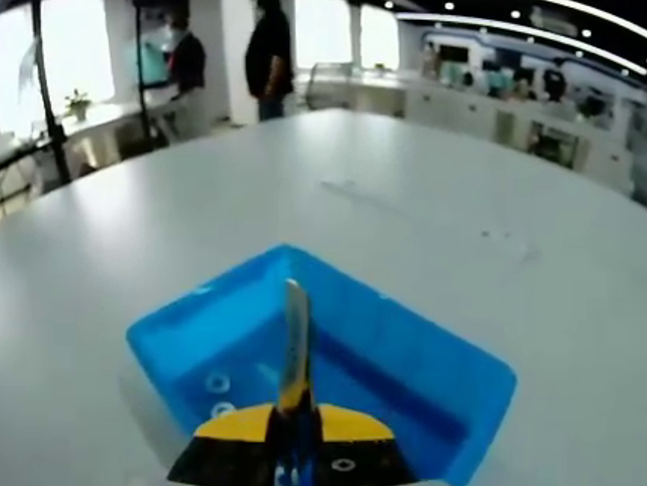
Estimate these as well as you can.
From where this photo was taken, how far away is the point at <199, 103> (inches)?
About 78.5 inches.
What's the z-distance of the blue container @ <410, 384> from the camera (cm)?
Depth: 17.2 centimetres.
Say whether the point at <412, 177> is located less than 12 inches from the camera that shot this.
No
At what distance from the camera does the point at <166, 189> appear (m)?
About 0.446 metres from the camera.
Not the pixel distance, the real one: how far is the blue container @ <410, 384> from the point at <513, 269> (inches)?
About 7.5 inches.
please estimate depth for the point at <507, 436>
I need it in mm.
The camera is 144 millimetres from the point at <507, 436>.
